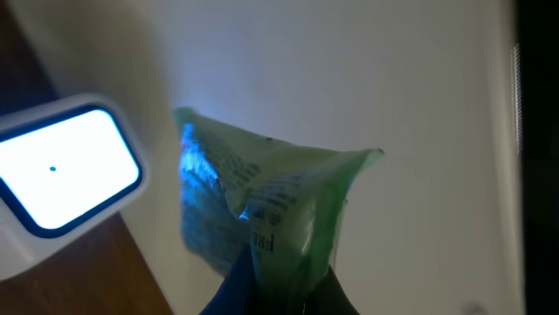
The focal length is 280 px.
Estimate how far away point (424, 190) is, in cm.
23.4
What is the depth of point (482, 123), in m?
0.21
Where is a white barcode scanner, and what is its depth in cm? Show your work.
Position in the image: (74, 165)
Endpoints: (39, 106), (78, 236)
Size in pixels = √((78 − 39)² + (236 − 106)²) = 136 px
Real size ≈ 9.2 cm
Depth = focal length × real size / size in pixels = 280 × 9.2 / 136 = 18.9 cm
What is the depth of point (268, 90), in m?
0.23
